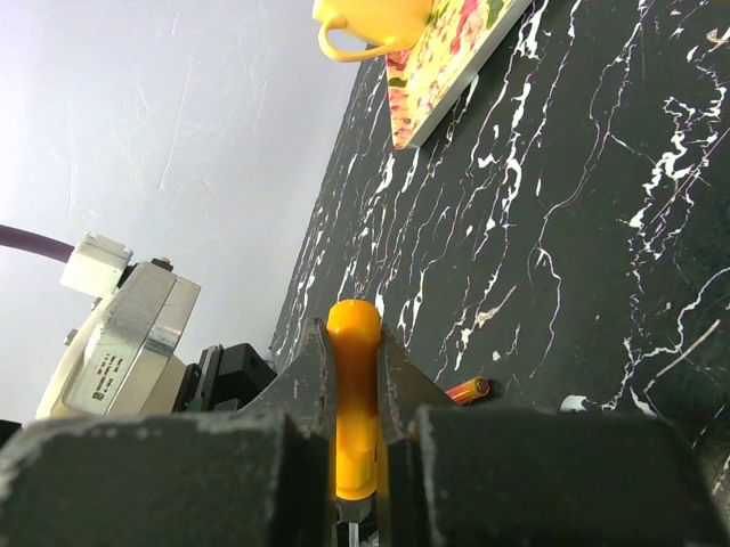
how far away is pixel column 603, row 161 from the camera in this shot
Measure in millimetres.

It's about 209 mm away.

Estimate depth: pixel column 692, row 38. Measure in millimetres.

Estimated at 184 mm.

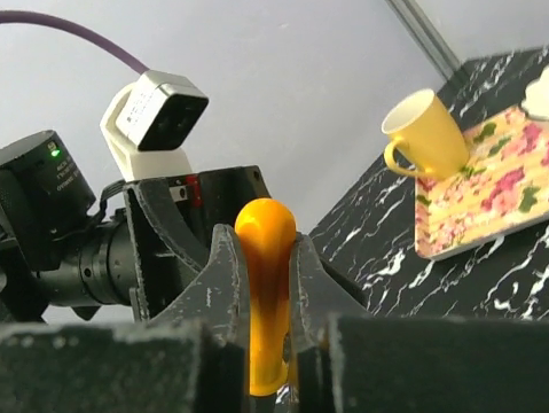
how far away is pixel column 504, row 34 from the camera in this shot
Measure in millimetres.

It's about 700 mm away.

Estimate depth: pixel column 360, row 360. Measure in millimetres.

Estimated at 36 mm.

